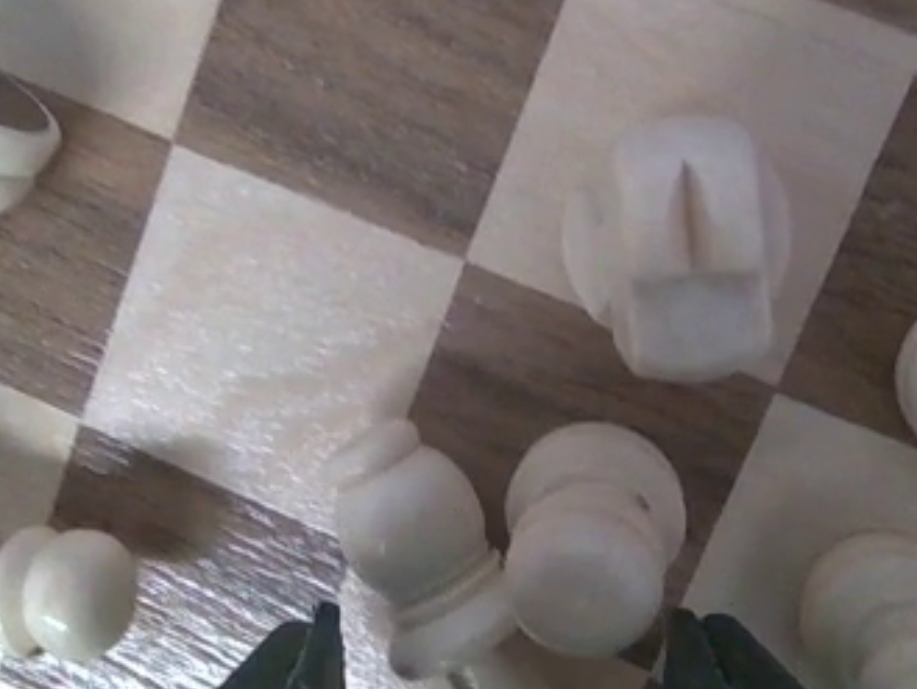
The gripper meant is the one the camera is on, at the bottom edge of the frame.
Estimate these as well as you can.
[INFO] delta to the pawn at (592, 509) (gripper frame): right: 0.6 cm, up: 2.3 cm, back: 0.6 cm
